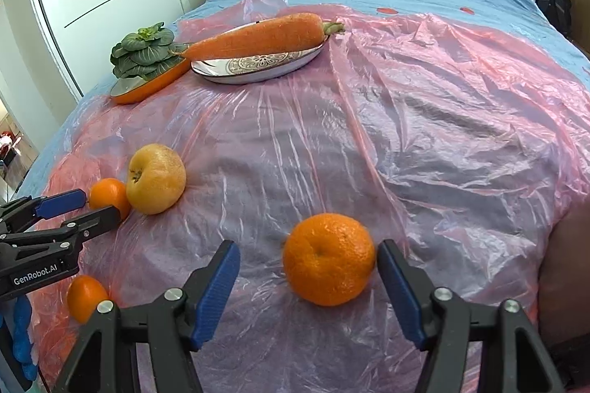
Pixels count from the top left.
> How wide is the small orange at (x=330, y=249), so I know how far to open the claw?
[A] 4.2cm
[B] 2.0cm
A
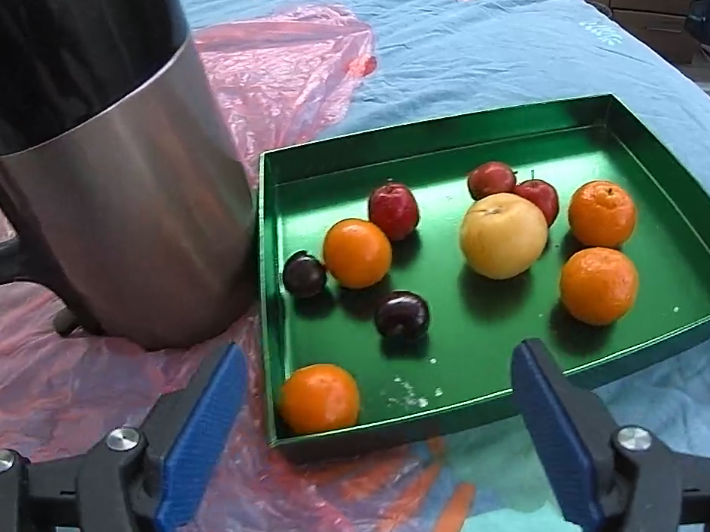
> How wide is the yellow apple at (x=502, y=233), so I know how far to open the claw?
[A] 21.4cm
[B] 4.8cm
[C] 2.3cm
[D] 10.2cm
B
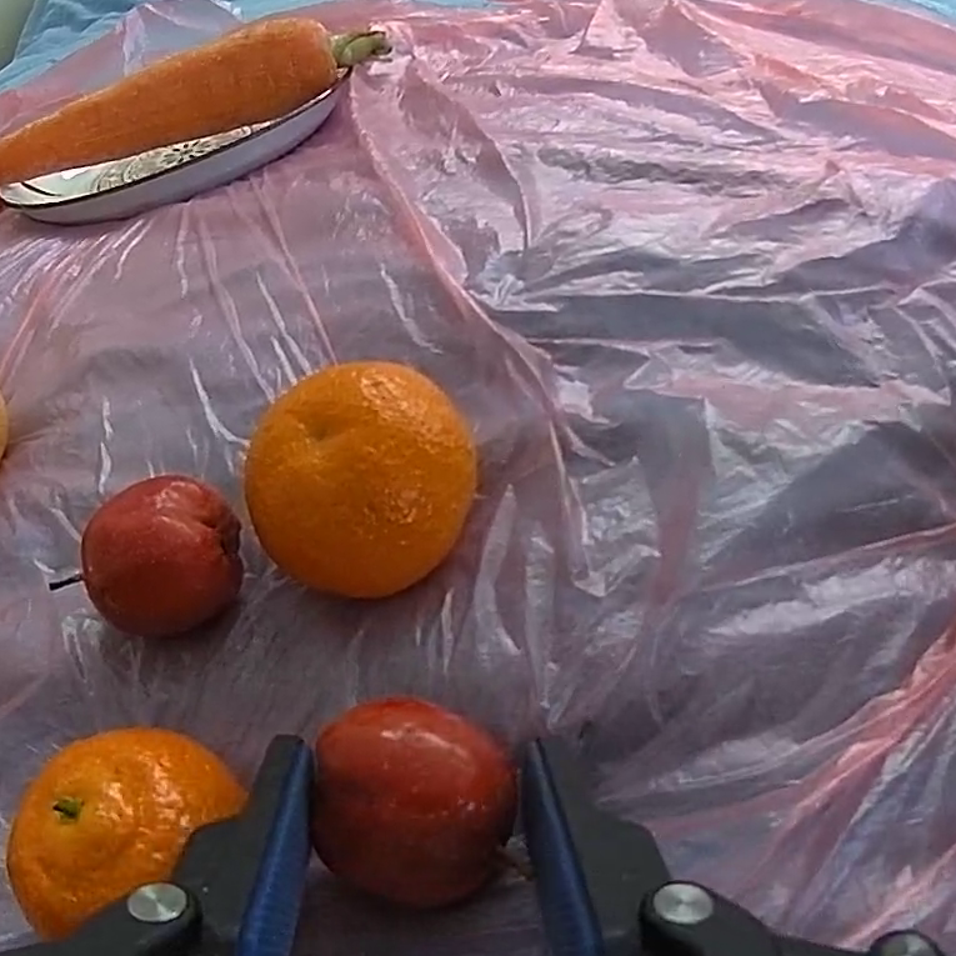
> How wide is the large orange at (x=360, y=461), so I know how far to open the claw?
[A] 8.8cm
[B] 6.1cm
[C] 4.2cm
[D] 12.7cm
C
